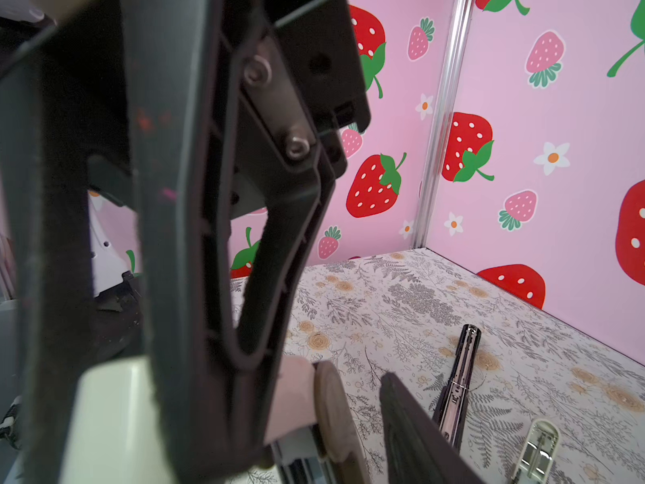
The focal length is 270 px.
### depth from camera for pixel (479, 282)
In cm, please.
68.1 cm

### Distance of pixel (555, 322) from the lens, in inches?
22.0 in

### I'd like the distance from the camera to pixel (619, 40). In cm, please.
48.4 cm

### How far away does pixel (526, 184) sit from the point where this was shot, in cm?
63.4 cm

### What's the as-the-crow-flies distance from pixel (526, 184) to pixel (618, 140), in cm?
15.3 cm

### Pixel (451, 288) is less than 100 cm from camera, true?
yes

